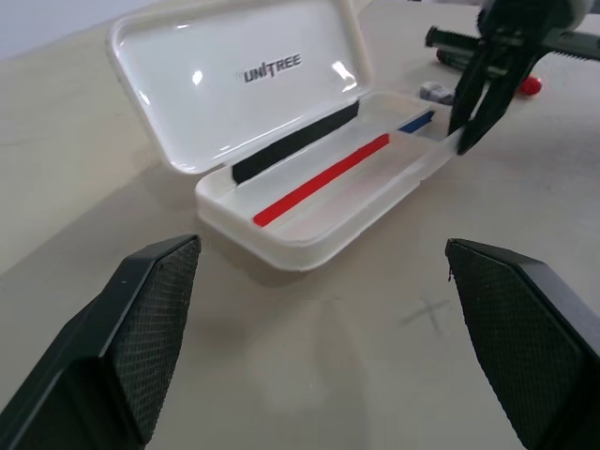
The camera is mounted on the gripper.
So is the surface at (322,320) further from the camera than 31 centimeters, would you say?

No

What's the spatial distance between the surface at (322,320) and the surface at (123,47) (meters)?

~0.18 meters

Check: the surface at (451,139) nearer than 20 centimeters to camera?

No

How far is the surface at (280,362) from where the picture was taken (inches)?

~7 inches

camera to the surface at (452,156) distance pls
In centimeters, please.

~26 centimeters

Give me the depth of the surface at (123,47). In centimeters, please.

~20 centimeters

